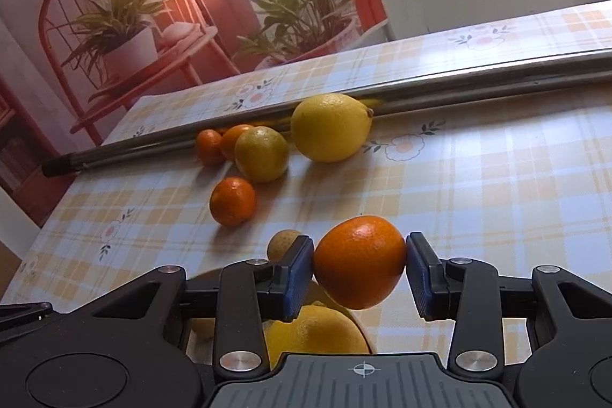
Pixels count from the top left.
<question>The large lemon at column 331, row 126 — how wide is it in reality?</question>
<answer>62 millimeters</answer>
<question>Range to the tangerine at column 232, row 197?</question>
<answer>296 millimeters</answer>
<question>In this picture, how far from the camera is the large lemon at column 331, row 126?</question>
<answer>299 millimeters</answer>
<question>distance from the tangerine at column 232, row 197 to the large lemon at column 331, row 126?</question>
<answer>93 millimeters</answer>
